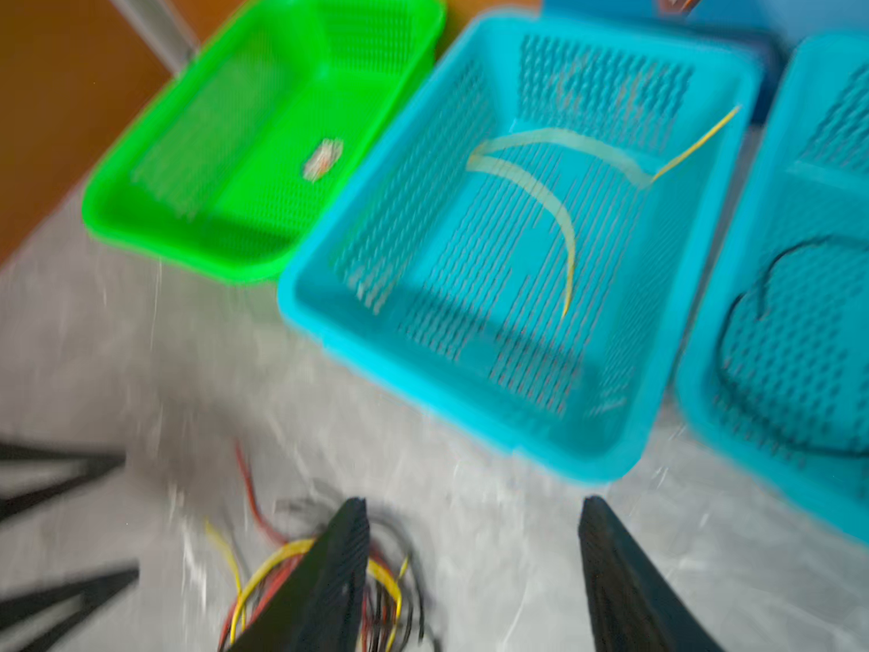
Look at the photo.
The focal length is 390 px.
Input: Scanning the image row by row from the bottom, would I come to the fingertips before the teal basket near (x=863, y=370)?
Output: Yes.
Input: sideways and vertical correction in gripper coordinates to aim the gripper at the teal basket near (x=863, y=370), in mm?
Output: To center the teal basket near (x=863, y=370) on the tool axis, the gripper moves 297 mm to the right and 94 mm down.
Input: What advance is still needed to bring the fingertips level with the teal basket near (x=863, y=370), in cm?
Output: 18.7 cm or so.
